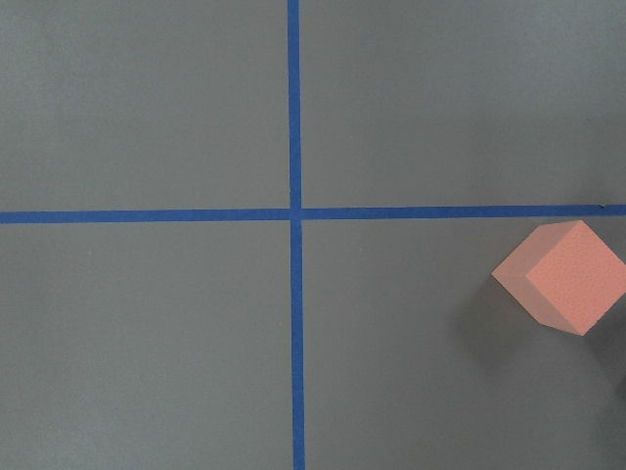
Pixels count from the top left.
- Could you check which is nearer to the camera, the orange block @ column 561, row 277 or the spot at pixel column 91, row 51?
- the orange block @ column 561, row 277
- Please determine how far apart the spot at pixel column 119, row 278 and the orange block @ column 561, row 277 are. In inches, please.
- about 13.7 in
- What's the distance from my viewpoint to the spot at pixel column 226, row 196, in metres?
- about 0.389 m
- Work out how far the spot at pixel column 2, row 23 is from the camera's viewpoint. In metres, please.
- about 0.390 m
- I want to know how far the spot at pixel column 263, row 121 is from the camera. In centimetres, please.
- about 39.1 cm
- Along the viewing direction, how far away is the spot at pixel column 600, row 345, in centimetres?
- about 39.1 cm
